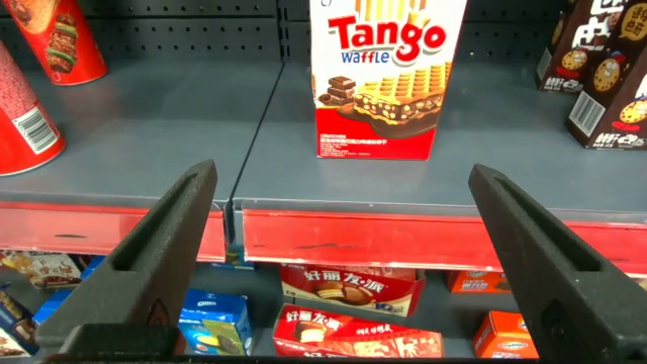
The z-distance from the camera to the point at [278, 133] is 33cm.
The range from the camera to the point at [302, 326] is 50cm.
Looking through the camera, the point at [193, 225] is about 10cm away.
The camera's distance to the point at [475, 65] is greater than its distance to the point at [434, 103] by 20cm.
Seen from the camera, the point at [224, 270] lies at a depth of 69cm.
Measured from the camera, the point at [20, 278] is 68cm away.
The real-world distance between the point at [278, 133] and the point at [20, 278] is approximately 72cm.
